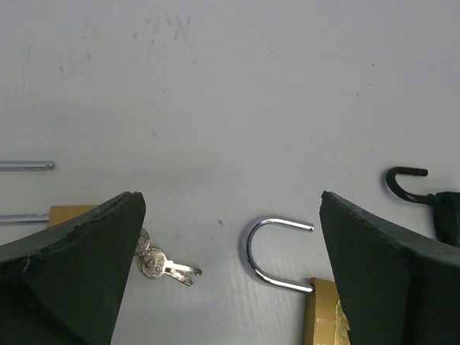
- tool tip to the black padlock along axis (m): 0.07
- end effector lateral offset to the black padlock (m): right by 0.21
